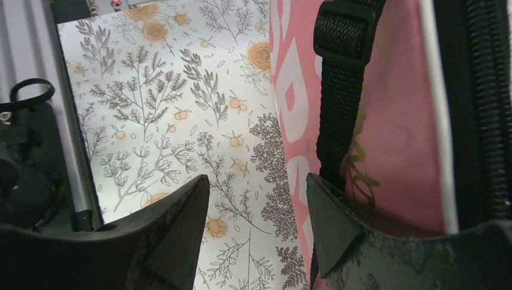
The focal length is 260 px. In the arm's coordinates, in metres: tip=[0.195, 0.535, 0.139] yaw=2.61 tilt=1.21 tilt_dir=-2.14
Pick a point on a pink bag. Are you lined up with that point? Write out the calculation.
Pink bag: pixel (390, 169)
Going straight down, the gripper lands at: (245, 206)
Gap right in the picture ≈ 0.042 m
Gap up in the picture ≈ -0.009 m, after correcting for the viewing angle (in raw pixels, the point is above the landing spot)
Picture right, in the arm's axes = (cos(yaw), sin(yaw)) = (cos(2.61), sin(2.61)) = (-0.862, 0.507)
Picture up, in the arm's axes = (-sin(yaw), cos(yaw)) = (-0.507, -0.862)
Move = gap right × picture right + gap up × picture up = 0.042 × (-0.862, 0.507) + (-0.009) × (-0.507, -0.862) = (-0.032, 0.029) m
Target = tip + move = (0.195, 0.535) + (-0.032, 0.029) = (0.163, 0.564) m
Length of the move = √((-0.032)² + 0.029²) = 0.043 m
Lined up (within 0.02 m)? 0.043 ≥ 0.02, so no
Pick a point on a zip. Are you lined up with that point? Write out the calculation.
Zip: pixel (489, 60)
Going straight down, the gripper lands at: (245, 206)
Gap right in the picture ≈ 0.053 m
Gap up in the picture ≈ 0.013 m
Picture right, in the arm's axes = (cos(yaw), sin(yaw)) = (cos(2.61), sin(2.61)) = (-0.862, 0.507)
Picture up, in the arm's axes = (-sin(yaw), cos(yaw)) = (-0.507, -0.862)
Move = gap right × picture right + gap up × picture up = 0.053 × (-0.862, 0.507) + 0.013 × (-0.507, -0.862) = (-0.052, 0.016) m
Target = tip + move = (0.195, 0.535) + (-0.052, 0.016) = (0.143, 0.551) m
Length of the move = √((-0.052)² + 0.016²) = 0.054 m
Lined up (within 0.02 m)? 0.054 ≥ 0.02, so no
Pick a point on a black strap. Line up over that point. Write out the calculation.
Black strap: pixel (347, 18)
Going straight down, the gripper lands at: (245, 206)
Gap right in the picture ≈ 0.024 m
Gap up in the picture ≈ 0.040 m
Picture right, in the arm's axes = (cos(yaw), sin(yaw)) = (cos(2.61), sin(2.61)) = (-0.862, 0.507)
Picture up, in the arm's axes = (-sin(yaw), cos(yaw)) = (-0.507, -0.862)
Move = gap right × picture right + gap up × picture up = 0.024 × (-0.862, 0.507) + 0.040 × (-0.507, -0.862) = (-0.041, -0.022) m
Target = tip + move = (0.195, 0.535) + (-0.041, -0.022) = (0.154, 0.513) m
Length of the move = √((-0.041)² + (-0.022)²) = 0.047 m
Lined up already (within 0.02 m)? 0.047 ≥ 0.02, so no
